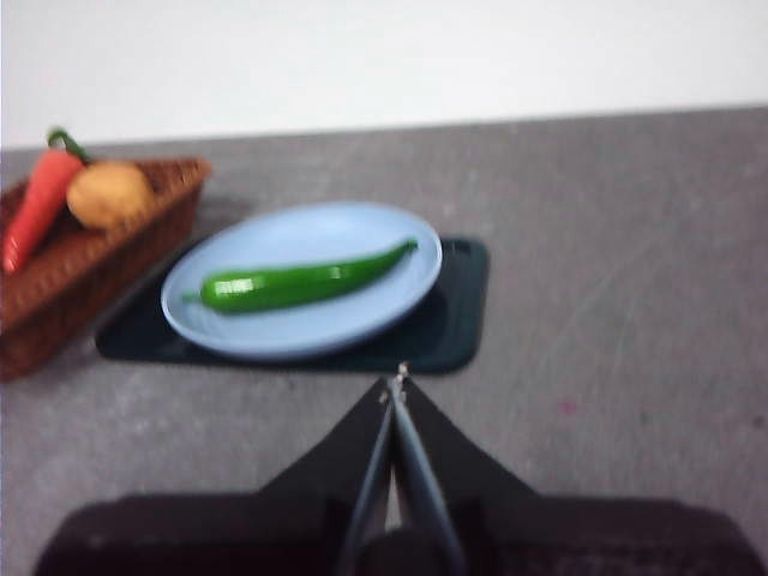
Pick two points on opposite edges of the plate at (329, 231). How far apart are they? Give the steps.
Actual span: about 18.9 cm
Opposite edges: (166, 316), (441, 247)
Span in pixels = sqrt((441 - 166)^2 + (316 - 247)^2) = 284 px
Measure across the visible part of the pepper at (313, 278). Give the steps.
Actual span: about 14.8 cm
Opposite edges: (191, 301), (394, 264)
Span in pixels = sqrt((394 - 191)^2 + (301 - 264)^2) = 206 px
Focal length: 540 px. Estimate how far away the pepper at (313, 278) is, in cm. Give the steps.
Depth = focal length * actual span / span in pixels = 540 * 14.8 / 206 = 38.8 cm
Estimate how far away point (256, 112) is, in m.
0.753
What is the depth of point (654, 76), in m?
0.638
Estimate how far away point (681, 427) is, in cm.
26.8
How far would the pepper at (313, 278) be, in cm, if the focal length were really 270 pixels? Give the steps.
Depth = focal length * actual span / span in pixels = 270 * 14.8 / 206 = 19.4 cm
